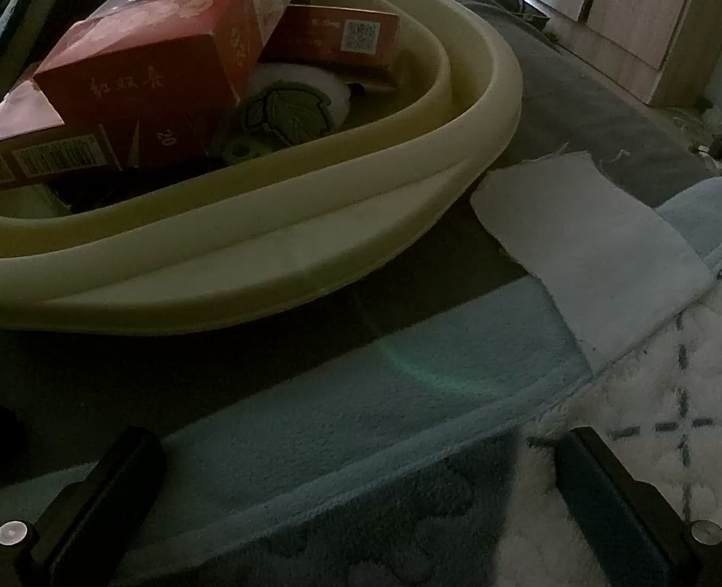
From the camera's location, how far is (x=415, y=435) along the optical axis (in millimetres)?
142

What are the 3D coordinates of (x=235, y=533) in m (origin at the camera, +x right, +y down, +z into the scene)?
(-0.035, 0.067, 0.121)

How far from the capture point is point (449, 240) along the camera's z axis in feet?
0.64

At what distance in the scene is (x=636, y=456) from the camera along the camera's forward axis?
136mm

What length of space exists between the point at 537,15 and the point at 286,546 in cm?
190.2

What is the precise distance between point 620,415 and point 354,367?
0.303ft

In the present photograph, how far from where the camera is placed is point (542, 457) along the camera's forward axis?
137 millimetres

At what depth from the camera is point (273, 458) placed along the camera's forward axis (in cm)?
13.8

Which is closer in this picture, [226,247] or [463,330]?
[226,247]

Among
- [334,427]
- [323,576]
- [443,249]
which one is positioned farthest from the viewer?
[443,249]

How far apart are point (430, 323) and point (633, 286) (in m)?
0.09

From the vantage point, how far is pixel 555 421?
144 mm

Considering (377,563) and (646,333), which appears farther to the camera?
(646,333)

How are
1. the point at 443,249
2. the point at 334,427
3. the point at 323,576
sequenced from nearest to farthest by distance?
1. the point at 323,576
2. the point at 334,427
3. the point at 443,249

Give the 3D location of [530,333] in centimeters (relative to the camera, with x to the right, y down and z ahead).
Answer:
(6.0, 1.4, 16.5)

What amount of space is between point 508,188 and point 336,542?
6.55 inches

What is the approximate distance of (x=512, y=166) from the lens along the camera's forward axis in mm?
224

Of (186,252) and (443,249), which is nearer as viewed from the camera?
(186,252)

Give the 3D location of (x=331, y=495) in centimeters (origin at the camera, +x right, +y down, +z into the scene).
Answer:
(-0.8, 5.7, 13.0)

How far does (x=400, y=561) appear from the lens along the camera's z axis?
0.12 meters

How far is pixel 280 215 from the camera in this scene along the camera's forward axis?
129 mm

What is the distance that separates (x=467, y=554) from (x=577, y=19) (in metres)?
1.93

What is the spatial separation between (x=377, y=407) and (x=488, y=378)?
0.123ft
